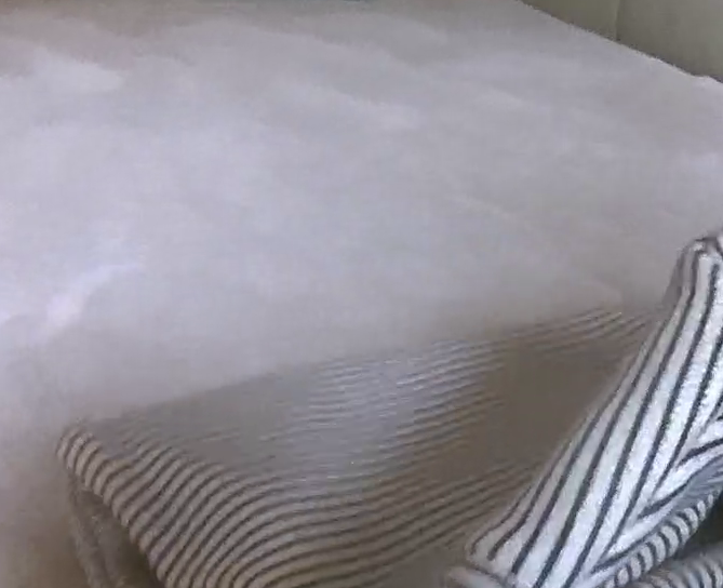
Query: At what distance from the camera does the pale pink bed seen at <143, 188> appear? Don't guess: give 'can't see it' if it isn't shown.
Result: 479 millimeters
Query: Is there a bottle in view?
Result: no
